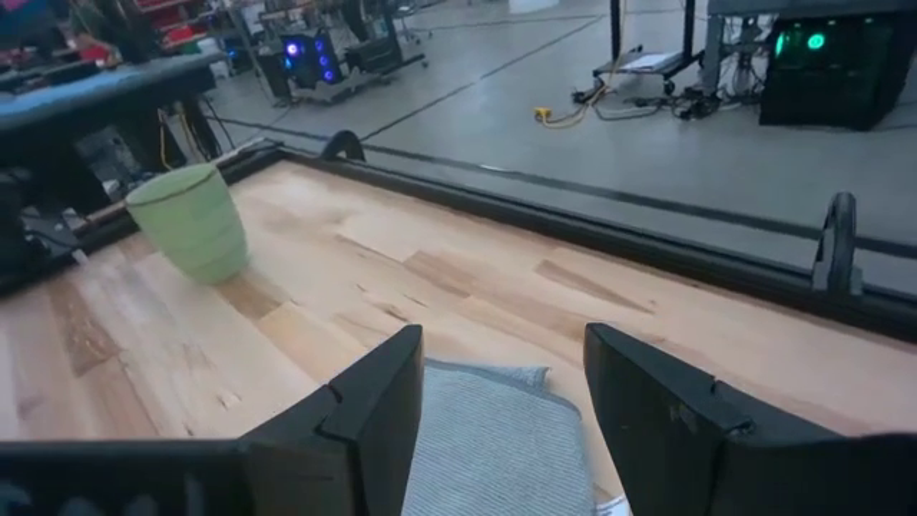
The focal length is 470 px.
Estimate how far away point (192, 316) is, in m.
0.442
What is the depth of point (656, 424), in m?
0.074
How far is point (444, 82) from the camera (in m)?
4.228
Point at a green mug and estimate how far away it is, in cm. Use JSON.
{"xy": [182, 209], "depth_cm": 42.8}
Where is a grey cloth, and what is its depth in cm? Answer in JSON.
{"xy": [502, 465], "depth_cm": 24.0}
